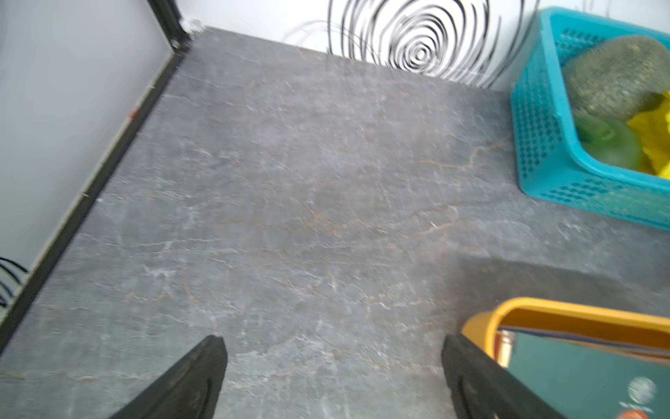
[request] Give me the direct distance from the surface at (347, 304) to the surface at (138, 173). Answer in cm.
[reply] Roughly 30.2 cm in a straight line.
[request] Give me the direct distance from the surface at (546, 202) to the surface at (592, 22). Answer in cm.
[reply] Roughly 23.0 cm in a straight line.
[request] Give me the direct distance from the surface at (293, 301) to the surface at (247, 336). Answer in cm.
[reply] Roughly 5.5 cm in a straight line.
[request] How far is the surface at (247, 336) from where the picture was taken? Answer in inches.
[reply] 9.4 in, roughly.
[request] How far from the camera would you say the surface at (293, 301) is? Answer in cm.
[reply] That's 25.5 cm.
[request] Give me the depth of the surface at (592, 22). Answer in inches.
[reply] Around 12.3 in.
